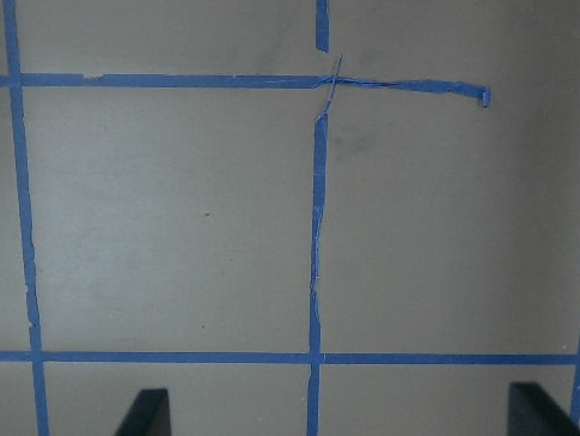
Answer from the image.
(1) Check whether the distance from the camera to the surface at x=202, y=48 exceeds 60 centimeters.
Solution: No.
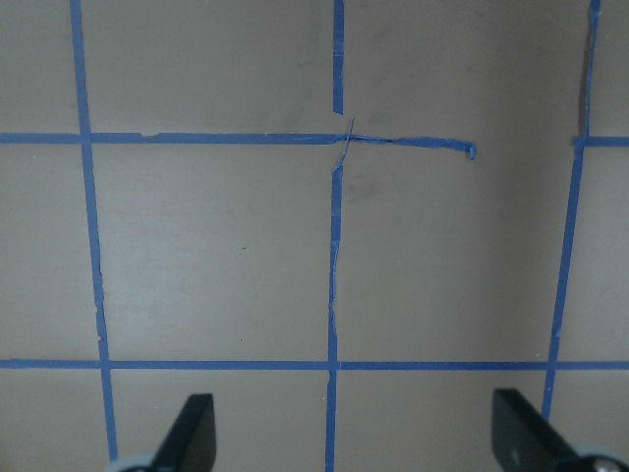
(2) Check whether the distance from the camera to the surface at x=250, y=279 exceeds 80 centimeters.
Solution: No.
